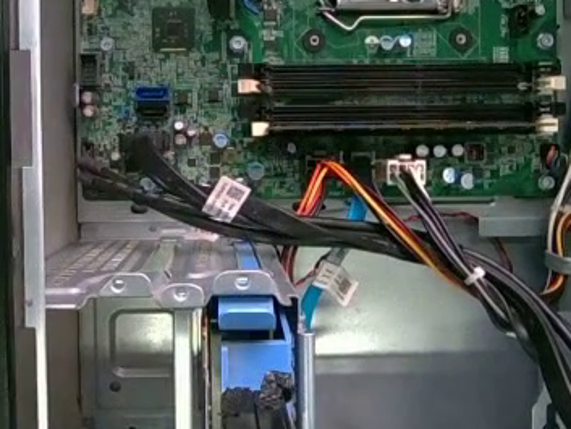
At what distance from the camera does the point at (342, 62) appear?
324 mm
Is the metal drive cage at (126, 353) in excess of 470 mm from the lens?
No
Which is nearest the camera out of the disk at (248, 310) and the point at (532, 109)?
The disk at (248, 310)
